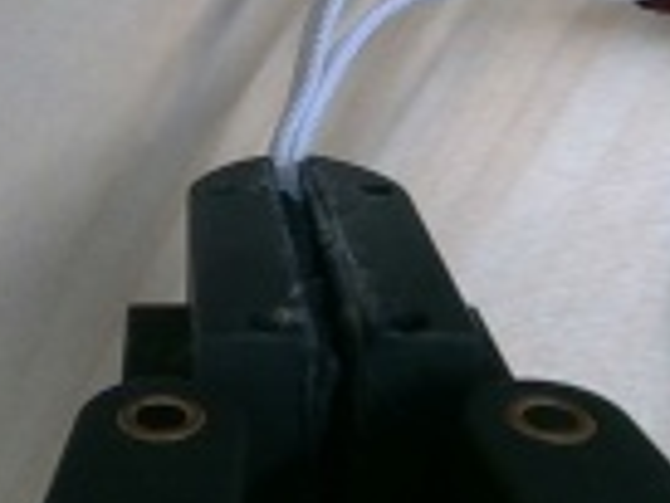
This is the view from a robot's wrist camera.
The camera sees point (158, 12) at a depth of 13 centimeters.
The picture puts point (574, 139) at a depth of 14 centimeters.
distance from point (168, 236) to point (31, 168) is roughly 2 centimeters
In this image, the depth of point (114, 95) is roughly 13 centimeters.
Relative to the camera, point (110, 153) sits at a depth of 13 centimeters.
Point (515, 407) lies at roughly 8 centimeters from the camera.
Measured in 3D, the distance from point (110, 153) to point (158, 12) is 2 centimeters.
